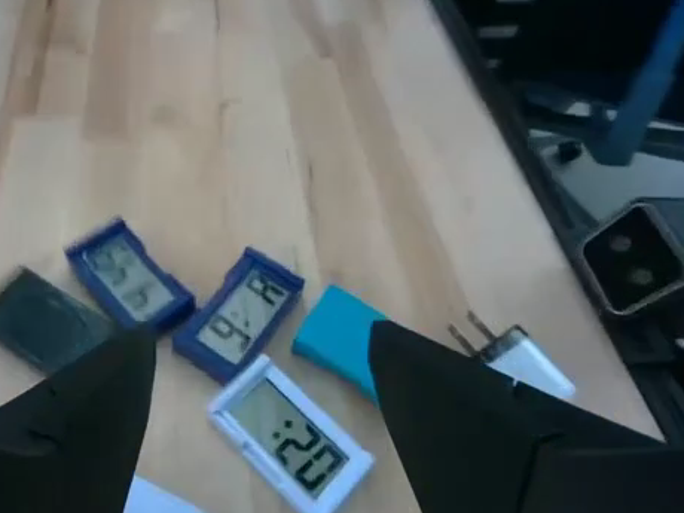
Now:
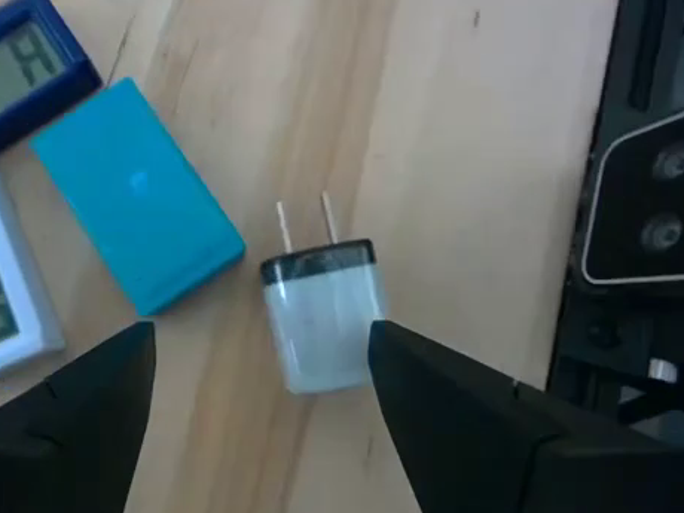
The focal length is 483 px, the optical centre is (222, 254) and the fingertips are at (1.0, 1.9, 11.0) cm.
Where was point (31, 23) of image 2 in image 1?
[254, 270]
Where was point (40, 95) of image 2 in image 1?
[280, 310]
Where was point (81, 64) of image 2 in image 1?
[299, 286]
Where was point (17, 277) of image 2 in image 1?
[328, 421]
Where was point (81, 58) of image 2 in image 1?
[298, 281]
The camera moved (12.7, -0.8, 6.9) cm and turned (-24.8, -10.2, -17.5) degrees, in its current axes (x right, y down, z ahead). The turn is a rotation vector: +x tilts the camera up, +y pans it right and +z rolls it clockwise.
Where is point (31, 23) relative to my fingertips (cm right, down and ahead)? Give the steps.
Same point in image 1: (254, 270)
Lens distortion: small
Corrected for the turn = (254, 270) rotated by (24.8, 10.2, 17.5) degrees = (376, 75)
Shift in x = 376 - 31 = 345 px
Pixels from centre = 376 - 222 = 154 px
Depth = (focal length × move right - pixels from centre × move ahead) / shift = (483 × 12.7 - 154 × 6.9) / 345 = (6134.1 - 1062.6) / 345 = 5071.5 / 345 = 14.7 cm
Right of the camera = (x - centre x) × depth / focal length = (31 - 222) × 14.7 / 483 = -5.8 cm
Down from the camera = (y - centre y) × depth / focal length = (23 - 254) × 14.7 / 483 = -7.0 cm
From the fingertips = (right, down, depth) - fingertips = (-5.8, -7.0, 14.7) - (1.0, 1.9, 11.0) = (-6.8, -8.9, 3.7) cm
Would the fingertips close on that exact spot? no
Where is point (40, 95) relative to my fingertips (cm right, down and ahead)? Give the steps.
Same point in image 1: (280, 310)
Lens distortion: small
Corrected for the turn = (280, 310) rotated by (24.8, 10.2, 17.5) degrees = (386, 127)
Shift in x = 386 - 40 = 346 px
Pixels from centre = 386 - 222 = 164 px
Depth = (focal length × move right - pixels from centre × move ahead) / shift = (483 × 12.7 - 164 × 6.9) / 346 = (6134.1 - 1131.6) / 346 = 5002.5 / 346 = 14.5 cm
Right of the camera = (x - centre x) × depth / focal length = (40 - 222) × 14.5 / 483 = -5.5 cm
Down from the camera = (y - centre y) × depth / focal length = (95 - 254) × 14.5 / 483 = -4.8 cm
From the fingertips = (right, down, depth) - fingertips = (-5.5, -4.8, 14.5) - (1.0, 1.9, 11.0) = (-6.5, -6.7, 3.5) cm
Would the fingertips close on that exact spot? no
